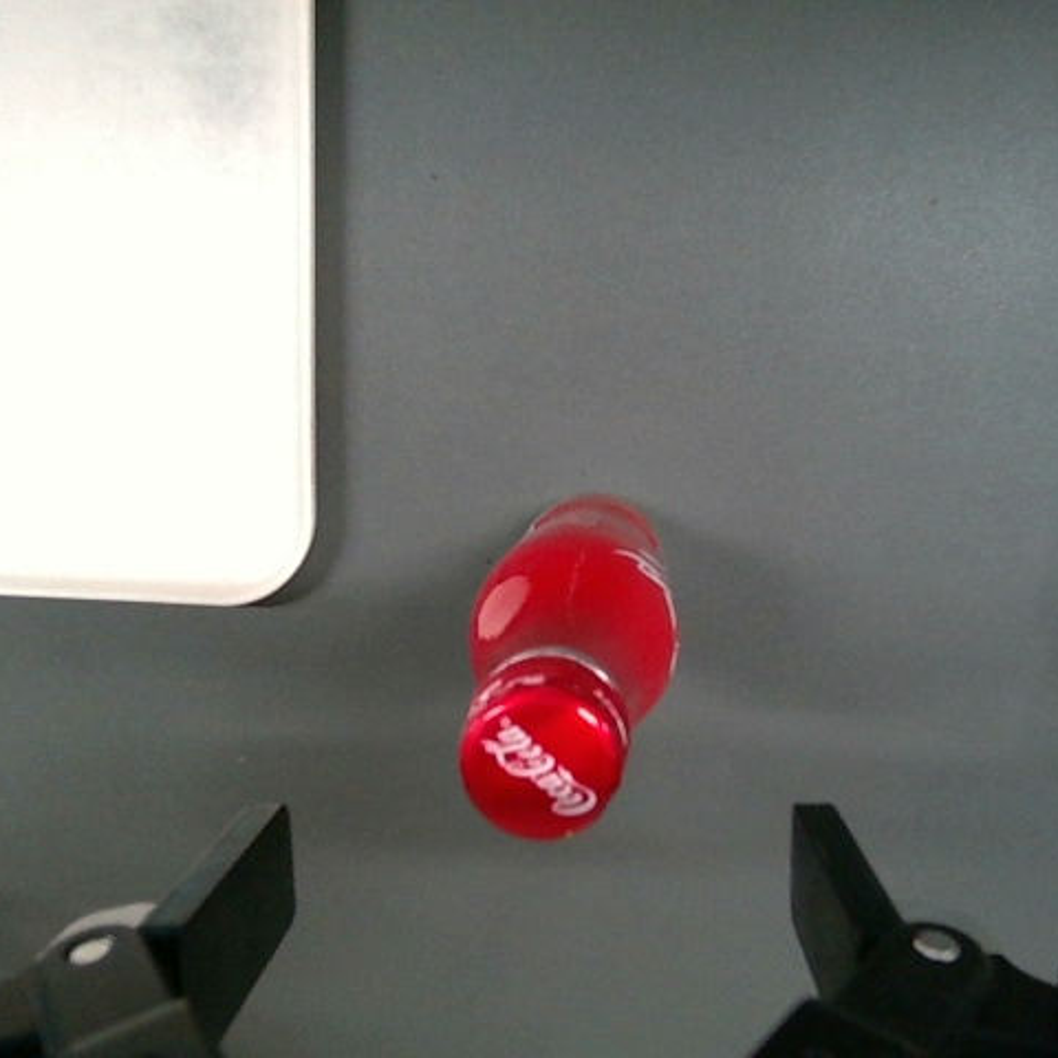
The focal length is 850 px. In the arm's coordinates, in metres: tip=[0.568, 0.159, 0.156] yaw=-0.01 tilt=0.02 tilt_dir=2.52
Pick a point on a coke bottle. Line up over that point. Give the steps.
Coke bottle: pixel (565, 662)
Going straight down, the gripper lands at: (571, 620)
Offset right in the picture ≈ 0.008 m
Offset up in the picture ≈ 0.031 m (as if seen from straight overhead; perspective puts the point's pixel below the landing spot)
Picture right, in the arm's axes = (cos(yaw), sin(yaw)) = (cos(-0.01), sin(-0.01)) = (1.000, -0.010)
Picture up, in the arm's axes = (-sin(yaw), cos(yaw)) = (0.010, 1.000)
Move = offset right * picture right + offset up * picture up = 0.008 * (1.000, -0.010) + 0.031 * (0.010, 1.000) = (0.008, 0.031) m
Goal = tip + move = (0.568, 0.159) + (0.008, 0.031) = (0.576, 0.190) m
Distance to move = sqrt(0.008^2 + 0.031^2) = 0.032 m
Lined up to begin with (within 0.02 m)? 0.032 >= 0.02, so no
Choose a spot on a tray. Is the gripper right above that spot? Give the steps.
Tray: pixel (80, 309)
Going straight down, the gripper lands at: (571, 620)
Offset right in the picture ≈ -0.178 m
Offset up in the picture ≈ 0.120 m
Picture right, in the arm's axes = (cos(yaw), sin(yaw)) = (cos(-0.01), sin(-0.01)) = (1.000, -0.010)
Picture up, in the arm's axes = (-sin(yaw), cos(yaw)) = (0.010, 1.000)
Move = offset right * picture right + offset up * picture up = -0.178 * (1.000, -0.010) + 0.120 * (0.010, 1.000) = (-0.177, 0.122) m
Goal = tip + move = (0.568, 0.159) + (-0.177, 0.122) = (0.391, 0.281) m
Distance to move = sqrt((-0.177)^2 + 0.122^2) = 0.215 m
Lined up (within 0.02 m)? 0.215 >= 0.02, so no
